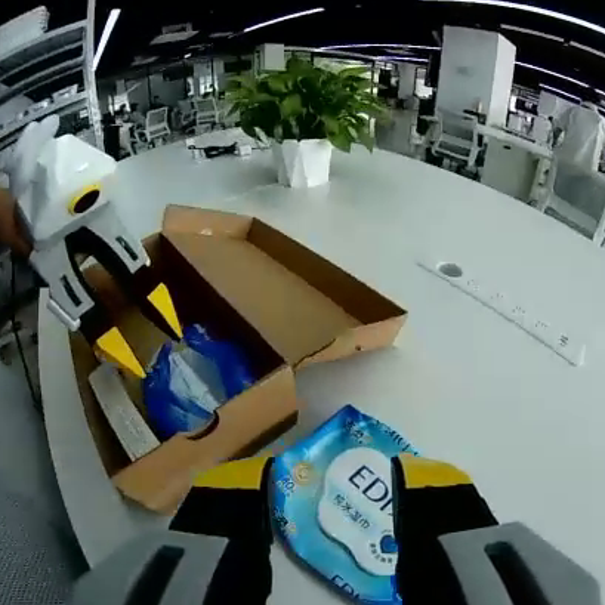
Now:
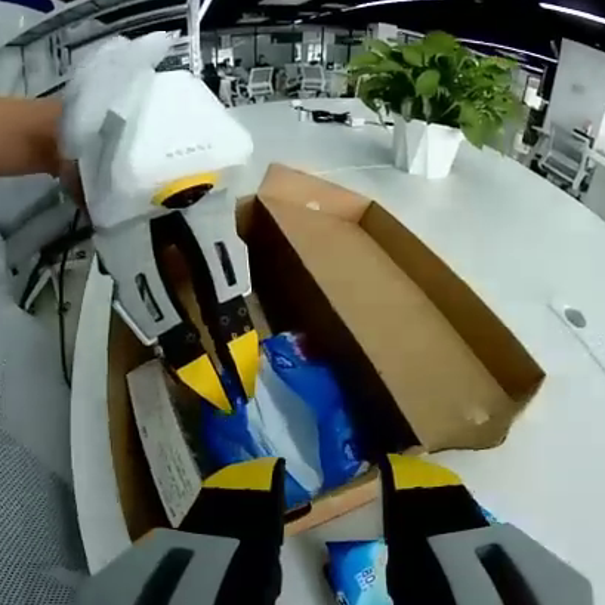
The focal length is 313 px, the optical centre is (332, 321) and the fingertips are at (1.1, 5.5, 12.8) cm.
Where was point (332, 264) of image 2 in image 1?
[222, 269]
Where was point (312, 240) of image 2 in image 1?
[205, 254]
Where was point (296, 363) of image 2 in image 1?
[204, 342]
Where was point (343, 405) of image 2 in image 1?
[242, 363]
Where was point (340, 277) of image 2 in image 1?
[227, 276]
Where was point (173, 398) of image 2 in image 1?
[124, 384]
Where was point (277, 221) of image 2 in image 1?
[178, 248]
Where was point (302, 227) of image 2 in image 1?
[197, 247]
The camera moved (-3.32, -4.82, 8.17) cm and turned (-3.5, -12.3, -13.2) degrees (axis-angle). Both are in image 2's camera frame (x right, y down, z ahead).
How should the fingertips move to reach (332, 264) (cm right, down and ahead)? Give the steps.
In image 1: (222, 269)
Lens distortion: too large to triangulate
Estimated depth ≈ 25.3 cm
Right of the camera = (x − centre x) × depth / focal length = (332 − 332) × 25.3 / 313 = 0.0 cm
Down from the camera = (y − centre y) × depth / focal length = (264 − 321) × 25.3 / 313 = -4.6 cm
Offset = (right, down, depth) − fingertips = (0.0, -4.6, 25.3) − (1.1, 5.5, 12.8) = (-1.1, -10.1, 12.5) cm
Would closing now pinch that exact spot? no
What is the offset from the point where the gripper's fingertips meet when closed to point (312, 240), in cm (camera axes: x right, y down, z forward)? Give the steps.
In image 1: (205, 254)
Lens distortion: too large to triangulate
Estimated depth ≈ 27.4 cm
Right of the camera ≈ -1.8 cm
Down from the camera ≈ -7.3 cm
Offset = (right, down, depth) − fingertips = (-1.8, -7.3, 27.4) − (1.1, 5.5, 12.8) = (-2.9, -12.8, 14.6) cm
Would closing now pinch that exact spot? no
